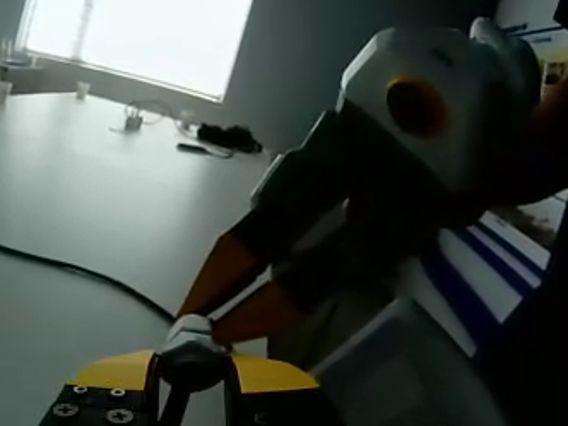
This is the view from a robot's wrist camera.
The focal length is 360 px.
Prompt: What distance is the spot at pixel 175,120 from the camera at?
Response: 183.5cm.

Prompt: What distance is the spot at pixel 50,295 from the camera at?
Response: 34.3cm.

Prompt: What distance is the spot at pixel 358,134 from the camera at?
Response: 17.8cm.

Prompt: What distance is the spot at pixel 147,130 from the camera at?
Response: 138.2cm.

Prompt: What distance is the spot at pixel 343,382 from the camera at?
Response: 32.8cm.

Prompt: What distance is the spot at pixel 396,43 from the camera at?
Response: 13.1cm.

